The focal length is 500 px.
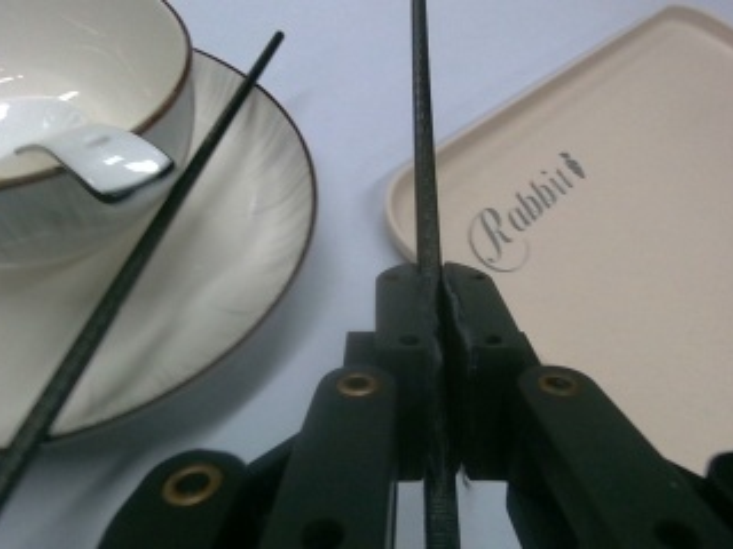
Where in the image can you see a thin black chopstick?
[424,172]

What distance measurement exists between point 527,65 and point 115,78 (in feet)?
0.823

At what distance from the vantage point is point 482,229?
230mm

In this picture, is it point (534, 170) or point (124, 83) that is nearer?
point (124, 83)

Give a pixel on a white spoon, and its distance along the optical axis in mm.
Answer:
(69, 142), 116 mm

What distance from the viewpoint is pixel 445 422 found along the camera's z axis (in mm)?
84

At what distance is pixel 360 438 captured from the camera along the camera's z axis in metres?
0.062

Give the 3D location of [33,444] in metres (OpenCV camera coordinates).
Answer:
(-0.096, 0.049, 0.145)

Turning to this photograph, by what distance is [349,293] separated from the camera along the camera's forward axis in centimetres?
20.2

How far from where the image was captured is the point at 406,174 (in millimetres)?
229

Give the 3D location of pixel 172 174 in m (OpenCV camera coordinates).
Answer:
(-0.042, -0.022, 0.109)

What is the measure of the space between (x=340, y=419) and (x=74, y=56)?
185 mm

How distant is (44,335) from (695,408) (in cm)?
24.5

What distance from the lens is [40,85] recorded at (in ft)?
0.611

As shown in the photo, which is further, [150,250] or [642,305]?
[642,305]

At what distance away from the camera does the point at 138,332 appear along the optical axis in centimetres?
17.2

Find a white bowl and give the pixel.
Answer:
(35, 138)

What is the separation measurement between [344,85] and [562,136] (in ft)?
0.417

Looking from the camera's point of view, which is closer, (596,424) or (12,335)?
(596,424)

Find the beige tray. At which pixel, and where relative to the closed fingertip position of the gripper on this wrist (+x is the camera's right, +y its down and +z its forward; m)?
[674,229], offset (0.149, -0.031, 0.142)

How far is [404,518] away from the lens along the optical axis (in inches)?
6.15

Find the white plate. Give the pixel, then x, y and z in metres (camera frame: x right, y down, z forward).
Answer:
[230, 264], at (-0.052, -0.004, 0.192)
